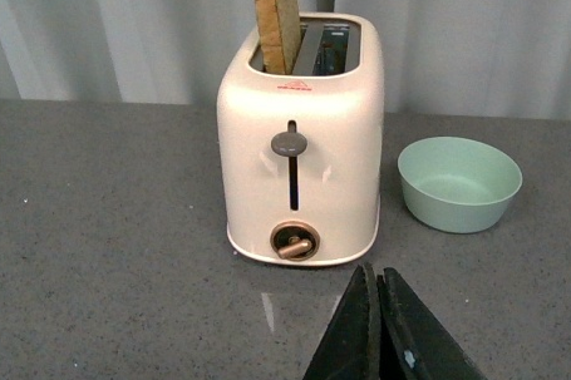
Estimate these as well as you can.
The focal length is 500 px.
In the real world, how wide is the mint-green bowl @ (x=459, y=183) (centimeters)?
11.3

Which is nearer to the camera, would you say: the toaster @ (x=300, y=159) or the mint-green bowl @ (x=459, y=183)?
toaster

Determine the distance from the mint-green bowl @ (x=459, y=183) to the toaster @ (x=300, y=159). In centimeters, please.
24.1

